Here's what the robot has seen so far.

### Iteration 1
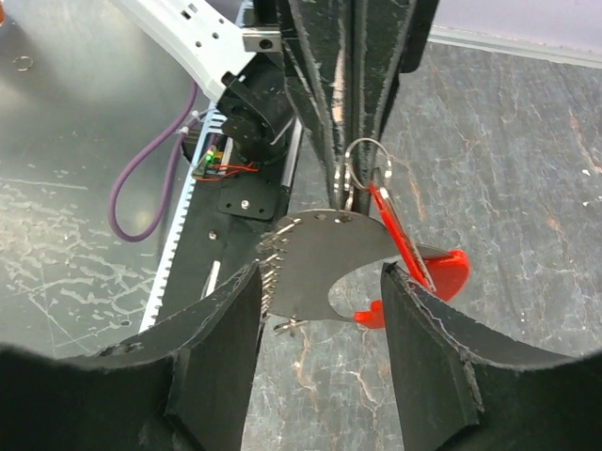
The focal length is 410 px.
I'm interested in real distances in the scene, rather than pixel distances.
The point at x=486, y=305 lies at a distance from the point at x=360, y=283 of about 14.8 cm.
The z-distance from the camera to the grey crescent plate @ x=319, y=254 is 15.9 cm.

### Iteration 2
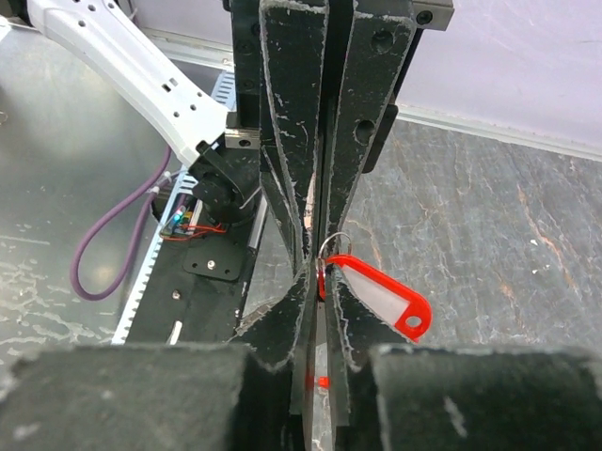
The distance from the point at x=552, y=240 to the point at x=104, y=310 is 59.9 cm.
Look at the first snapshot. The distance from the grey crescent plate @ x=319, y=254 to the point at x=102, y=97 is 51.2 cm.
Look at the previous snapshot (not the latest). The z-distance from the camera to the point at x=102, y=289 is 46.3 cm.

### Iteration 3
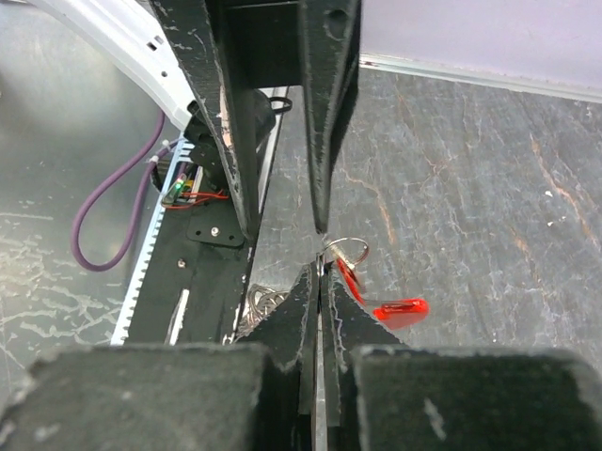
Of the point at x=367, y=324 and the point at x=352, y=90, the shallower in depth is the point at x=367, y=324.
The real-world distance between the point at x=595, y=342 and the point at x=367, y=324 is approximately 50.6 cm.
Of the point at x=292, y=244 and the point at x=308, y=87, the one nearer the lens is the point at x=308, y=87.

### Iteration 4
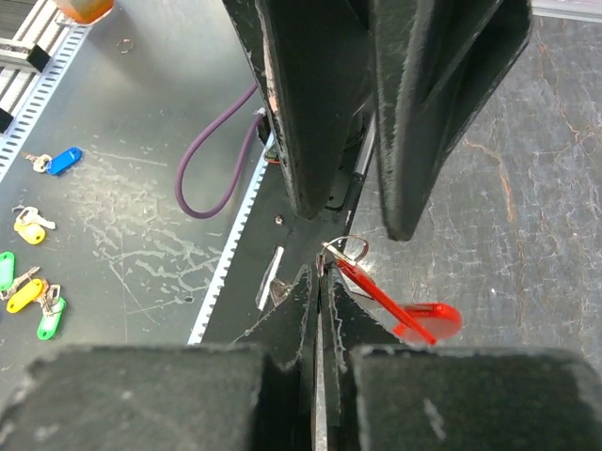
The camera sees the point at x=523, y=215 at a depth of 42.0 cm.
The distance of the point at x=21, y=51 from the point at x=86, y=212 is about 28.3 cm.
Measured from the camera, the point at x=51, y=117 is 58.2 cm away.
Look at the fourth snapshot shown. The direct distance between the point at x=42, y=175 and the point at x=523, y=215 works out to 59.3 cm.
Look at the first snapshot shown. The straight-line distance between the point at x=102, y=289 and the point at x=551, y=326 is 51.0 cm.
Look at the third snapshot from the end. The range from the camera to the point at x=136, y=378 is 3.3 cm.
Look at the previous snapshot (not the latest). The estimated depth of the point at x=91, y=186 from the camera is 52.0 cm.
